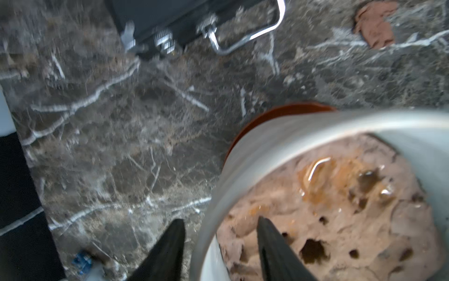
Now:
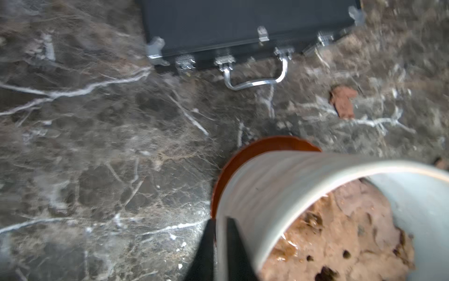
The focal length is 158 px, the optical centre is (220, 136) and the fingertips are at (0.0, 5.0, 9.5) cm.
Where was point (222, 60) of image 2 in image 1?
[202, 23]
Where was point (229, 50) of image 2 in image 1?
[208, 7]
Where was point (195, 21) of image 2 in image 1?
out of view
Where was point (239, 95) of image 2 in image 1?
[234, 58]
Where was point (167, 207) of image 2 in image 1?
[186, 186]
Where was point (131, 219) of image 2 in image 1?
[159, 200]
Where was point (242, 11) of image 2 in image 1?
out of view
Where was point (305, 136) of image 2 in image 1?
[322, 85]
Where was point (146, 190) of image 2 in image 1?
[165, 173]
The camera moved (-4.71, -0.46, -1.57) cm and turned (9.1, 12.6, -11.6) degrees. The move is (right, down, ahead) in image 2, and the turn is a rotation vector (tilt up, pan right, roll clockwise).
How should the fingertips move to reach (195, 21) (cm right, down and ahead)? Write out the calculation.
Same point in image 1: out of view, so can't triangulate
Depth by eye ≈ 19.7 cm
Right of the camera ≈ -3.2 cm
Down from the camera ≈ -13.4 cm
From the fingertips = (right, down, depth) − fingertips = (-3.2, -13.4, 19.7) − (0.0, 5.0, 9.5) = (-3.2, -18.4, 10.2) cm
Between the fingers? no
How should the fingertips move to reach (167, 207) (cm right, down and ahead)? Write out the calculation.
Same point in image 1: (186, 186)
Lens distortion: small
Without the rotation = (186, 186) rotated by (-9.1, -12.6, 11.6) degrees = (130, 208)
Shift in x = 130 − 167 = -37 px
Pixels from centre = 130 − 220 = -90 px
Depth = (focal length × move right − pixels from centre × move ahead) / shift = (158 × (-4.71) − (-90) × (-1.57)) / (-37) = (-744.18 − 141.3) / (-37) = -885.48 / (-37) = 23.9 cm
Right of the camera ≈ -8.1 cm
Down from the camera ≈ 10.1 cm
From the fingertips = (right, down, depth) − fingertips = (-8.1, 10.1, 23.9) − (0.0, 5.0, 9.5) = (-8.1, 5.1, 14.4) cm
Between the fingers? no
